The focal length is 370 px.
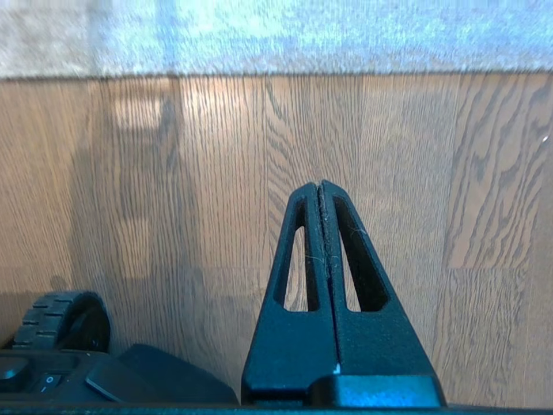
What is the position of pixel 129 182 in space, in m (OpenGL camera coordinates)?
(-0.207, 0.035, -0.530)

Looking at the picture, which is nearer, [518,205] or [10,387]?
[10,387]

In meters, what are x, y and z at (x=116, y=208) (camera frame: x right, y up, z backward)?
(-0.231, -0.002, -0.542)

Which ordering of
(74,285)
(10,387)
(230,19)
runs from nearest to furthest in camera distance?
(10,387) < (230,19) < (74,285)

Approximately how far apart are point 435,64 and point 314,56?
5.95 inches

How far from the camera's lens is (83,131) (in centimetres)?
51.7

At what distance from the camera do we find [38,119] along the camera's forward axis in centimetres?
51.6

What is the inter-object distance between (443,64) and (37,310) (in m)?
0.599

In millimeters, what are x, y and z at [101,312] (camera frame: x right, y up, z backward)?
(-255, -153, -544)

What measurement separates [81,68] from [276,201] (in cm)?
30.6

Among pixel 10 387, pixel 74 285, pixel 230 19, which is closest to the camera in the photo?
pixel 10 387

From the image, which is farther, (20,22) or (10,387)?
(20,22)

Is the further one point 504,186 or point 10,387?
point 504,186

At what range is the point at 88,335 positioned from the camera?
514mm

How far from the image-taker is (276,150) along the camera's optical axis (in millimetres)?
503

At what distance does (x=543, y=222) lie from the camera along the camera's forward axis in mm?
502

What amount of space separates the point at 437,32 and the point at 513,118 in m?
0.150

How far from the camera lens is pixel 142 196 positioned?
53.4cm

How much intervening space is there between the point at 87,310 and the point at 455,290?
0.521 meters

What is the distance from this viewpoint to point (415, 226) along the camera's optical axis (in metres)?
0.511

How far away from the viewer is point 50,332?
461 mm

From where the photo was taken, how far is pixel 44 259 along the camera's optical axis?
0.570 m

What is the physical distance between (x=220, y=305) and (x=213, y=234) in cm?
11.3
